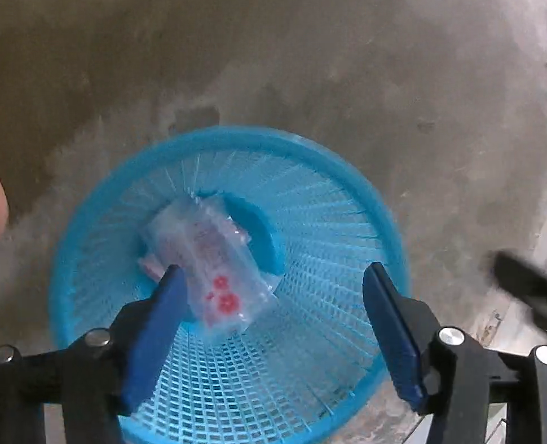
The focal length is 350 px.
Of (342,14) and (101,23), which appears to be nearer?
(101,23)

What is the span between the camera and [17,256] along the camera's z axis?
37.0 cm

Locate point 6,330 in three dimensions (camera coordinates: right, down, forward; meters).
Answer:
(-0.381, 0.167, 0.370)

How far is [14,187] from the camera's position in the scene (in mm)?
361

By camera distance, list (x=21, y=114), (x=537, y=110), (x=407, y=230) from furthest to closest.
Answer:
(x=537, y=110), (x=407, y=230), (x=21, y=114)

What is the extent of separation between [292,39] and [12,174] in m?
0.432

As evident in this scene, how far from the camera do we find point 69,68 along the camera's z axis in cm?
36.6

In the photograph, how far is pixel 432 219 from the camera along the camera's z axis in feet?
1.726

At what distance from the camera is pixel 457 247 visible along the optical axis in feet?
1.791

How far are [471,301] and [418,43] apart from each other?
18.94 inches

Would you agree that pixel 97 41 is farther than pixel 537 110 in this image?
No

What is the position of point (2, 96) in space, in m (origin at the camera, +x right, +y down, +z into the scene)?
(-0.372, -0.158, 0.341)

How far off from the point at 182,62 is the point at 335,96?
0.716 ft

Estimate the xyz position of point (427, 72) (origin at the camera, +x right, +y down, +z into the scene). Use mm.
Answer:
(262, -248, 506)

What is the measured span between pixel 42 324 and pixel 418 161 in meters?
0.612

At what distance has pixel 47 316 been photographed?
0.388 metres

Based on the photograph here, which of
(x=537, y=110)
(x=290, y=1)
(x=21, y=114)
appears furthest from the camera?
(x=537, y=110)

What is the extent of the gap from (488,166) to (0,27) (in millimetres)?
855

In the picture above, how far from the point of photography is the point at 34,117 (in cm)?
35.9

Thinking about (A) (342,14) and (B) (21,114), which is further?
(A) (342,14)

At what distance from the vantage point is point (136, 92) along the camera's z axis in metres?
0.396

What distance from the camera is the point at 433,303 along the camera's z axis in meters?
0.542

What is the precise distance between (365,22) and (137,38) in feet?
1.144
